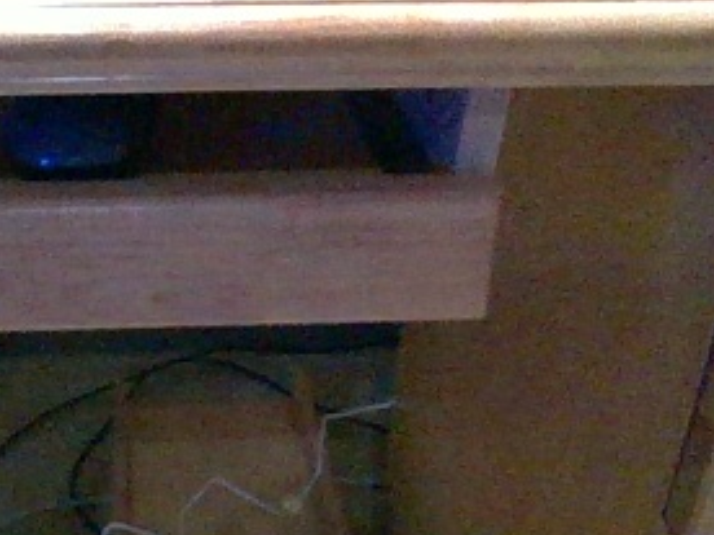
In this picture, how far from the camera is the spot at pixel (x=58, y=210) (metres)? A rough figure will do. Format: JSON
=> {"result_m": 0.32}
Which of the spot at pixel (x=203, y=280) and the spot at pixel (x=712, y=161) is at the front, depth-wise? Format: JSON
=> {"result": "spot at pixel (x=203, y=280)"}
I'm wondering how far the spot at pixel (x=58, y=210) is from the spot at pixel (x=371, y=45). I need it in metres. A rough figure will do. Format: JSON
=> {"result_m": 0.11}
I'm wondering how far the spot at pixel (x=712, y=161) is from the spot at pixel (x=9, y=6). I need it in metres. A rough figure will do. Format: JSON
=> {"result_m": 0.26}
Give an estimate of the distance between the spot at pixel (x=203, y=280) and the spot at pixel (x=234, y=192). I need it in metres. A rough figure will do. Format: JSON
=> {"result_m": 0.03}
